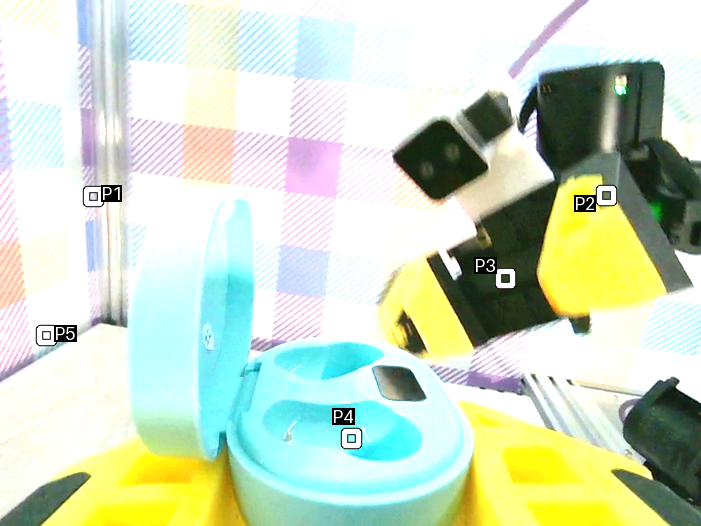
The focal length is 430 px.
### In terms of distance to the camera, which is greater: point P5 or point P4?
Point P5

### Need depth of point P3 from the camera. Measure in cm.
23.6 cm

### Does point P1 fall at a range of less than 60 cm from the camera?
No

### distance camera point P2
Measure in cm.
15.4 cm

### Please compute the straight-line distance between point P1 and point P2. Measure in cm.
76.2 cm

